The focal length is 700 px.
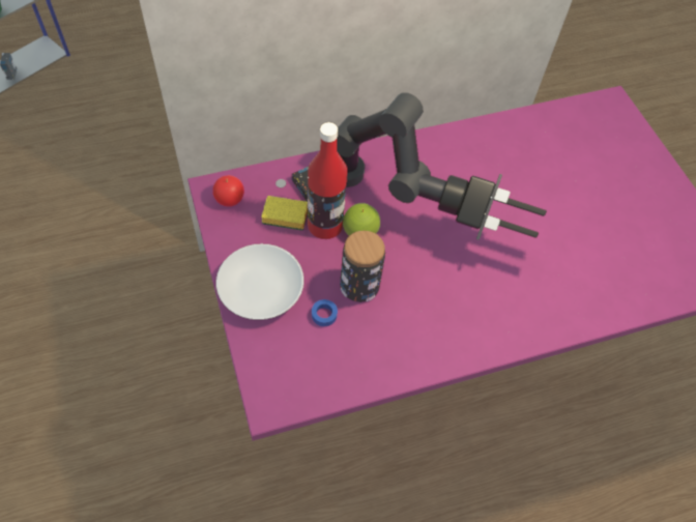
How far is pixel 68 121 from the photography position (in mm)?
2627

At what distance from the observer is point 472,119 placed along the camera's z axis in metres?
1.693

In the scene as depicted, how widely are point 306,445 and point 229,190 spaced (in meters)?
0.885

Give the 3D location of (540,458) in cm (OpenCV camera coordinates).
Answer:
(55.5, 57.1, 203.3)

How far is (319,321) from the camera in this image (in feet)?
4.470

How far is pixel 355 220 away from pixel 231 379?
0.889m

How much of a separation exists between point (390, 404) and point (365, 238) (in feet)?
3.010

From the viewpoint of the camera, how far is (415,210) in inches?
60.63

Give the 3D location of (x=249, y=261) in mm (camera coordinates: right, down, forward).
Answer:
(-205, 1, 1435)

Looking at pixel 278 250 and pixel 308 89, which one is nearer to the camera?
pixel 278 250

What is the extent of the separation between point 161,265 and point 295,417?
3.916 ft

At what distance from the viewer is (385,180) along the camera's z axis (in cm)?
158.1

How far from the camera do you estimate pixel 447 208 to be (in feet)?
4.449

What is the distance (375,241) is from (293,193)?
0.315 meters

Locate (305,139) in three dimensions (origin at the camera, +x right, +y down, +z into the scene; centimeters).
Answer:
(-12.6, -35.7, 203.8)

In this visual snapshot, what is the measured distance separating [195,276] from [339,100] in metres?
0.775

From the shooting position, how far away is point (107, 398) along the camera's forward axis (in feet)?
6.753

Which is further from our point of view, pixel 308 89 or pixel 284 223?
pixel 308 89

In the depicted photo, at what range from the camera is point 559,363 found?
2.197m

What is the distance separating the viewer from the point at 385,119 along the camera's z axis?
52.12 inches
